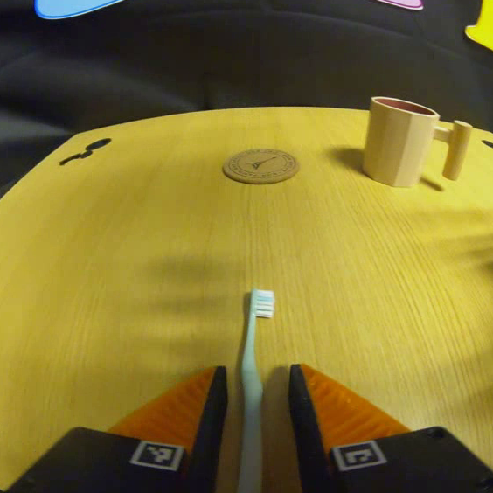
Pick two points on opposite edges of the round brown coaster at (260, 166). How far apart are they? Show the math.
True size ≈ 9.2 cm
Edges: (222, 166), (299, 166)
Apparent size = 299 - 222 = 77 px
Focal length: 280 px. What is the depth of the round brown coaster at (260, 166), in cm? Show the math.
Distance = focal length * true size / apparent size = 280 * 9.2 / 77 = 33.5 cm
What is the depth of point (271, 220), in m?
0.246
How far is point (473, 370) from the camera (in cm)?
13.0
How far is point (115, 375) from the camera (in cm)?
14.2
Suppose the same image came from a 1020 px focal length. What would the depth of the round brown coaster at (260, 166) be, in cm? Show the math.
Distance = focal length * true size / apparent size = 1020 * 9.2 / 77 = 121.9 cm
